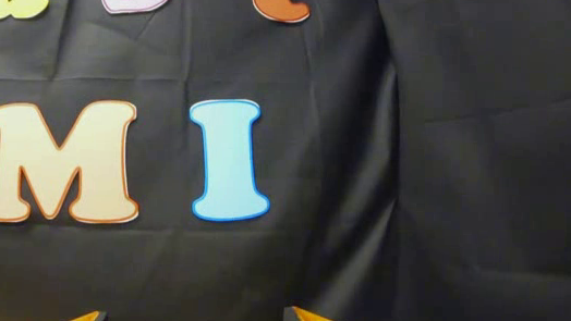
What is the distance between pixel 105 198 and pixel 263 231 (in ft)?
0.33

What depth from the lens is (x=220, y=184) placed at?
8.25 inches

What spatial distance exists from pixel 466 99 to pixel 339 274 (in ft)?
0.55

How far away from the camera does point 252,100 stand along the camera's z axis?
22.7cm

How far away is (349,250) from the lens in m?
0.24

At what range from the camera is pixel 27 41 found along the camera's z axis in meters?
0.18

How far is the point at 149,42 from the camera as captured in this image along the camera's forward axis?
0.21 metres

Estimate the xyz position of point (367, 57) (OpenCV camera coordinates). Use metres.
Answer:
(0.071, -0.094, 0.270)

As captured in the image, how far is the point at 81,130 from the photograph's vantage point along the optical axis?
18.6 centimetres

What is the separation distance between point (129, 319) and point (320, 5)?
0.986 ft

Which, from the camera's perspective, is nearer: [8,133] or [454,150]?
[8,133]

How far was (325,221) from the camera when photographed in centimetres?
23.4

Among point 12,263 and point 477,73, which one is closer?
point 12,263

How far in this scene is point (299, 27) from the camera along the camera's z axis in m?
0.25

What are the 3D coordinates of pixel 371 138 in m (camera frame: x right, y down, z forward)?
(0.066, -0.018, 0.260)

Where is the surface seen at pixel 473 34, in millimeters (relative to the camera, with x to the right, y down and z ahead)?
(142, -99, 211)

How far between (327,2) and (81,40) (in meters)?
0.20

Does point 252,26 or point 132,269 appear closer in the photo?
point 132,269

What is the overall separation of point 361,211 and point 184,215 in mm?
126

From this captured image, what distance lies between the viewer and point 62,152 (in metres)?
0.18

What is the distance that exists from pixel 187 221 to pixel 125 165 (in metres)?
0.05
